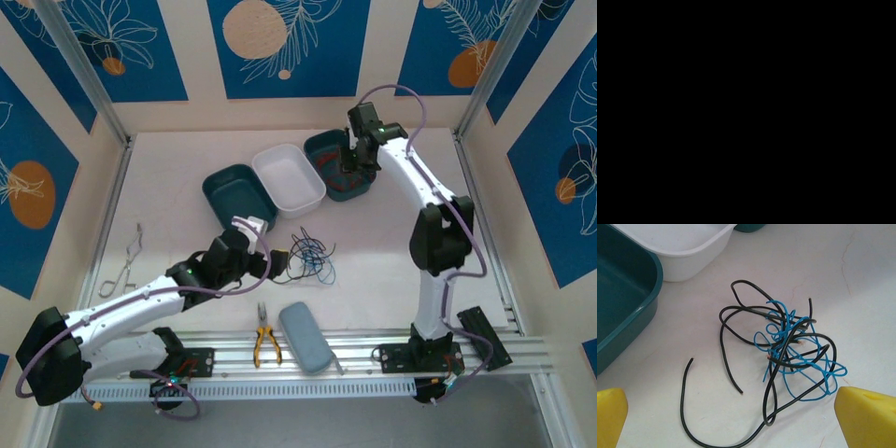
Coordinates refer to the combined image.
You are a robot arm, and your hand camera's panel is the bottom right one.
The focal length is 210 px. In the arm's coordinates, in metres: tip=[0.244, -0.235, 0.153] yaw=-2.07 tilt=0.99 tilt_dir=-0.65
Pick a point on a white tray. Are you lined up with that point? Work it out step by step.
White tray: pixel (695, 263)
Going straight down, the gripper lands at: (700, 421)
Error right in the image ~ -0.020 m
Error up in the image ~ 0.168 m
Image right, in the arm's axes = (cos(yaw), sin(yaw)) = (cos(-2.07), sin(-2.07)) = (-0.479, -0.878)
Image up, in the arm's axes = (-sin(yaw), cos(yaw)) = (0.878, -0.479)
Move = error right * image right + error up * image up = -0.020 * (-0.479, -0.878) + 0.168 * (0.878, -0.479) = (0.157, -0.063) m
New position = tip + move = (0.244, -0.235) + (0.157, -0.063) = (0.401, -0.298) m
Length of the move = sqrt(0.157**2 + (-0.063)**2) = 0.169 m
Lined up (within 0.02 m)? 0.169 >= 0.02, so no
